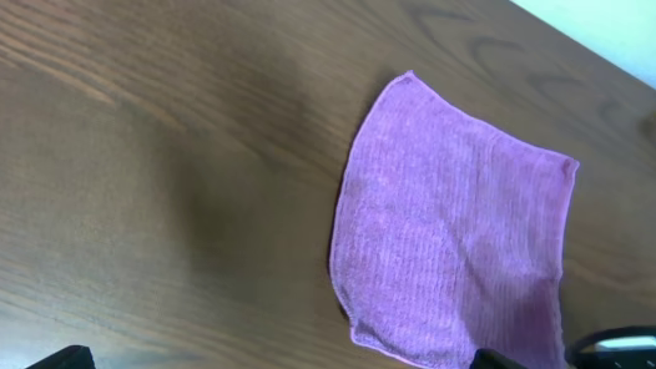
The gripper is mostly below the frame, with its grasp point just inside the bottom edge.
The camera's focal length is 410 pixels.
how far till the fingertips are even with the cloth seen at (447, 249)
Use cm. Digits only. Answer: 30.7
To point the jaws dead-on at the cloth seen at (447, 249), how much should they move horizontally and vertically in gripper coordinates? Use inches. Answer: right 7.1; down 5.6
